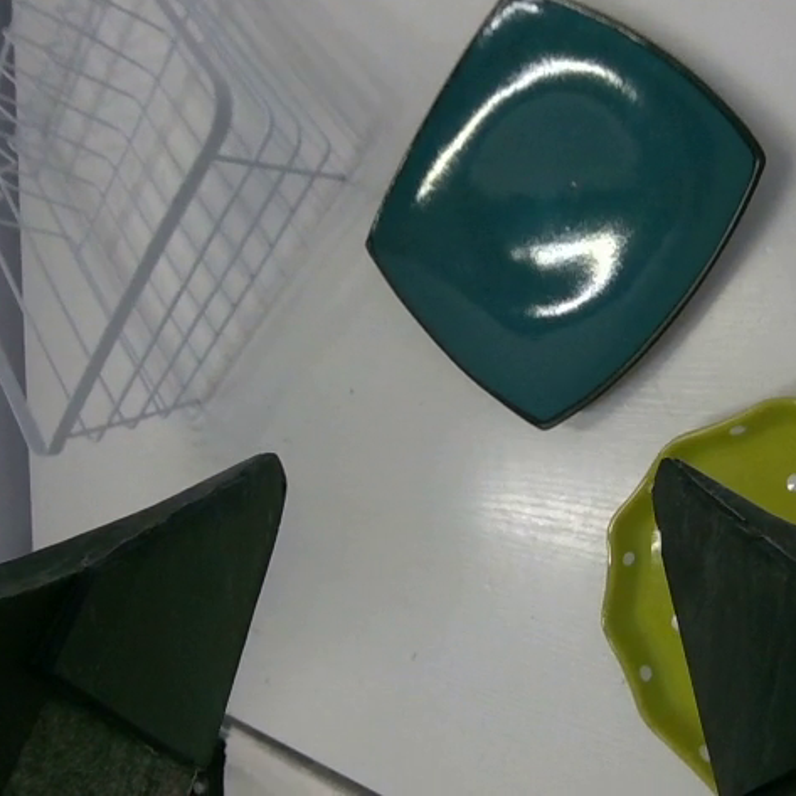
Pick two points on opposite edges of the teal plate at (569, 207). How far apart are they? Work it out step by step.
Actual size ≈ 18.6 cm
Edge pixels: (453, 361), (661, 49)
Size in the image = sqrt((661 - 453)^2 + (361 - 49)^2) = 375 px
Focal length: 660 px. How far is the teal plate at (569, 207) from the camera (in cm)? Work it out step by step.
Distance = focal length * actual size / size in the image = 660 * 18.6 / 375 = 32.7 cm
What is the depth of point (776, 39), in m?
0.292
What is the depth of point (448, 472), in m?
0.407
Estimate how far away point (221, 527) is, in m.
0.116
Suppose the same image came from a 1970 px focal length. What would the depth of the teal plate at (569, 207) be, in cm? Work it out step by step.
Distance = focal length * actual size / size in the image = 1970 * 18.6 / 375 = 97.7 cm
